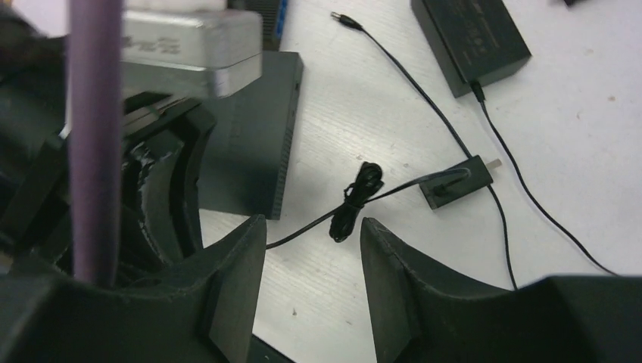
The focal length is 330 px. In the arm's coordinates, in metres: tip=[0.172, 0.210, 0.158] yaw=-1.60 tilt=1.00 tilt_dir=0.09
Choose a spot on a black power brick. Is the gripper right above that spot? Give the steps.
Black power brick: at (475, 41)
Where the gripper would land: (336, 221)
Gap right in the image ≈ 0.112 m
Gap up in the image ≈ 0.145 m
Image right, in the arm's axes = (cos(yaw), sin(yaw)) = (cos(-1.60), sin(-1.60)) = (-0.029, -1.000)
Image up, in the arm's axes = (-sin(yaw), cos(yaw)) = (1.000, -0.029)
Move = gap right × image right + gap up × image up = 0.112 × (-0.029, -1.000) + 0.145 × (1.000, -0.029) = (0.142, -0.116) m
Goal = tip + move = (0.172, 0.210) + (0.142, -0.116) = (0.314, 0.094) m
Distance to move = √(0.142² + (-0.116)²) = 0.183 m
Lined up (within 0.02 m)? 0.183 ≥ 0.02, so no
